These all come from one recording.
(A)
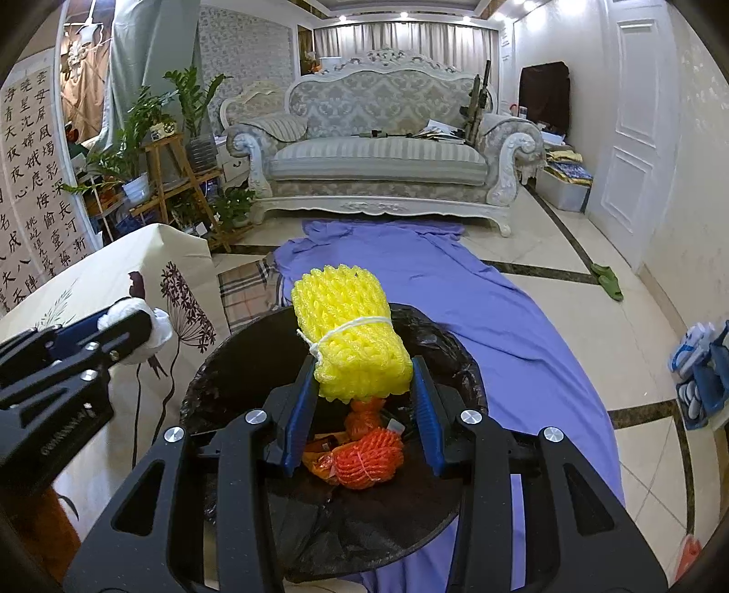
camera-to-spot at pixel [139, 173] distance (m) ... 1.00
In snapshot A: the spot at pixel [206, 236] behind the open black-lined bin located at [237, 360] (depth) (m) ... 1.19
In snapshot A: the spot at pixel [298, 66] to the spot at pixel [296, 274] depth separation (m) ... 2.25
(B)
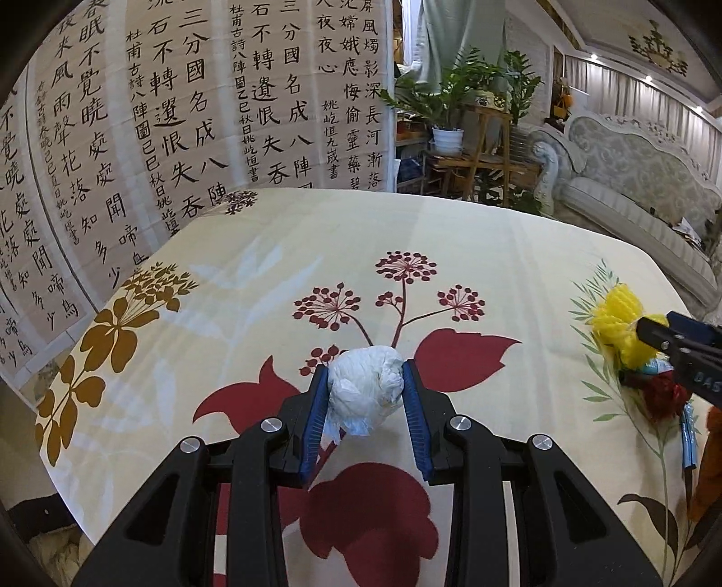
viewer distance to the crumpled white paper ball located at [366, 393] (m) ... 0.10
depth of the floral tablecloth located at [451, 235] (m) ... 0.30
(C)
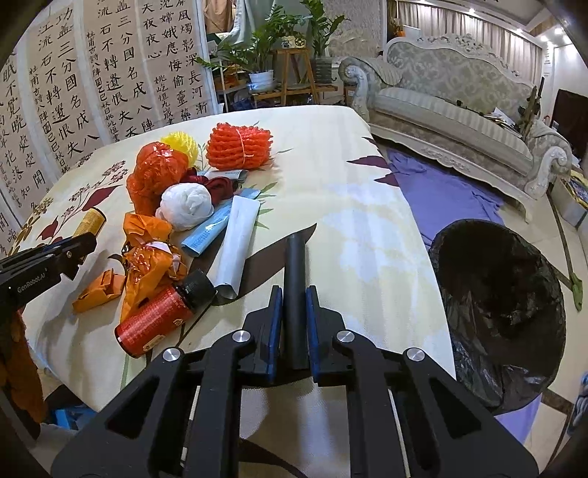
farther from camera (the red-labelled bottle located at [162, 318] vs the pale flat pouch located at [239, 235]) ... pale flat pouch
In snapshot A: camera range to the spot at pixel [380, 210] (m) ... 1.56
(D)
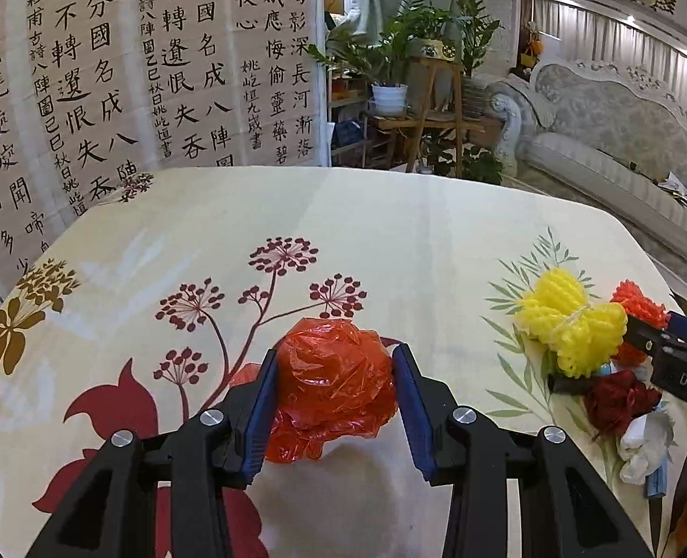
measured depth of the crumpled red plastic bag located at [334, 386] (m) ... 0.10
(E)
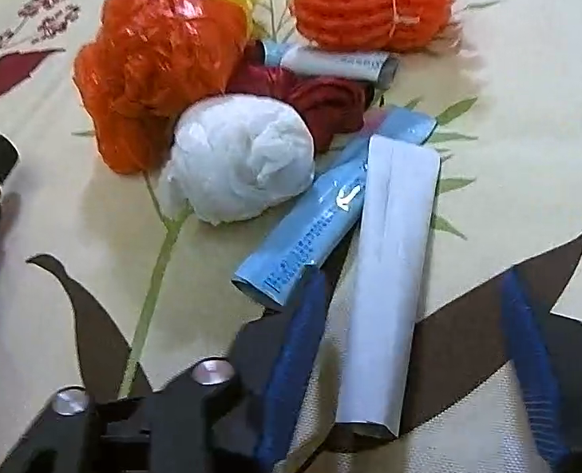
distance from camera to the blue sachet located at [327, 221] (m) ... 0.14
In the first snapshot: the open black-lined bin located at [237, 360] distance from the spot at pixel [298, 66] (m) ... 5.21
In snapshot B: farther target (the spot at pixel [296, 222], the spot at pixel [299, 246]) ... spot at pixel [296, 222]
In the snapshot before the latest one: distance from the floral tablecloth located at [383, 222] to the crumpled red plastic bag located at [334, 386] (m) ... 0.22
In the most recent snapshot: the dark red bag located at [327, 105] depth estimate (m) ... 0.16
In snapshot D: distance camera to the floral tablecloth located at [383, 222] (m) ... 0.30
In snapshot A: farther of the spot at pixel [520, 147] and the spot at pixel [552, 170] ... spot at pixel [552, 170]
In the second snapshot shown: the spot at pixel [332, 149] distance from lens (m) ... 0.87
